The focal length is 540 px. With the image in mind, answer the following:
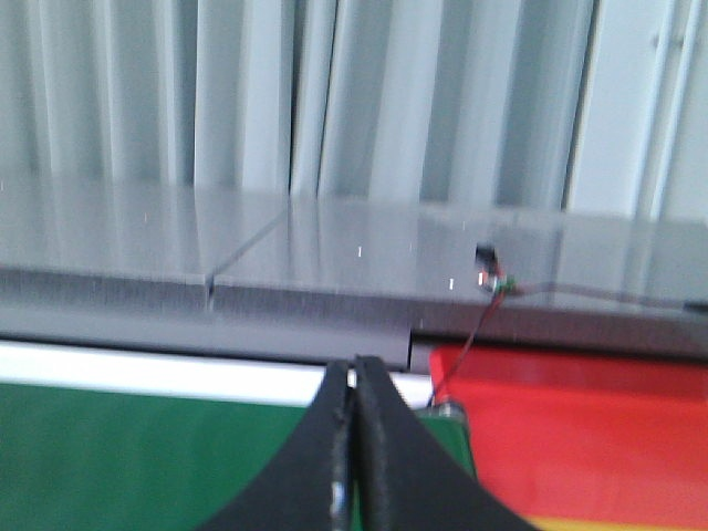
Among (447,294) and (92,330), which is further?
(92,330)

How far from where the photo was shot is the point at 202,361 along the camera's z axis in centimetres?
62.2

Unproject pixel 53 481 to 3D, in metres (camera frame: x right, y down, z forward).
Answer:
(-0.169, 0.131, 0.314)

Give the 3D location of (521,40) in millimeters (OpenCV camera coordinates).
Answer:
(354, -439, 1134)

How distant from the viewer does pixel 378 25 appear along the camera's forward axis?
1.135 metres

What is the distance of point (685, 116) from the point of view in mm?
1076

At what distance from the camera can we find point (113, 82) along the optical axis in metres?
1.192

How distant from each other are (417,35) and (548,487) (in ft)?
3.064

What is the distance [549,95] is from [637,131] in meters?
0.188

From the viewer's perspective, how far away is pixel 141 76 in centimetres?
120.9

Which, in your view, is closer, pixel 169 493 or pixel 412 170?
pixel 169 493

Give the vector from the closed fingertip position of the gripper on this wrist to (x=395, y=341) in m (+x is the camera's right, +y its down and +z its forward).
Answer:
(0.048, 0.067, 0.495)

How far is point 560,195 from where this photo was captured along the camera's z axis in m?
1.198

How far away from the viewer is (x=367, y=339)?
61.4cm

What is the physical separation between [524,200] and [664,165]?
273 mm

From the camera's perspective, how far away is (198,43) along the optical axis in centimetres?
115.2

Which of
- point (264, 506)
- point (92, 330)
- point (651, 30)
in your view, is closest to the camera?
point (264, 506)

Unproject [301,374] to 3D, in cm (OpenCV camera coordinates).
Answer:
(-5.4, 13.4, 60.2)

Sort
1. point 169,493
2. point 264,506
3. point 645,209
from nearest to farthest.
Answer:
point 264,506
point 169,493
point 645,209

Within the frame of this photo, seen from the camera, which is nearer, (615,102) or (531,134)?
(615,102)

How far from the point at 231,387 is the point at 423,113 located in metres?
0.787

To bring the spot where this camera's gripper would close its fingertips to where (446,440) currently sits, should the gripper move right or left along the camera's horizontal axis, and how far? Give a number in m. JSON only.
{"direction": "right", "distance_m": 0.061}

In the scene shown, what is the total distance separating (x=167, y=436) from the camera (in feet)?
1.177

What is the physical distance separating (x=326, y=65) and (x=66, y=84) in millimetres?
590

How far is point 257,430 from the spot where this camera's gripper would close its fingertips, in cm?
27.5

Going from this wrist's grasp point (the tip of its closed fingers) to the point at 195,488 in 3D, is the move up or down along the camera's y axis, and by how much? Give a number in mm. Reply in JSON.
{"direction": "down", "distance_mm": 103}

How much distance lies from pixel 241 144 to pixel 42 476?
3.184 feet
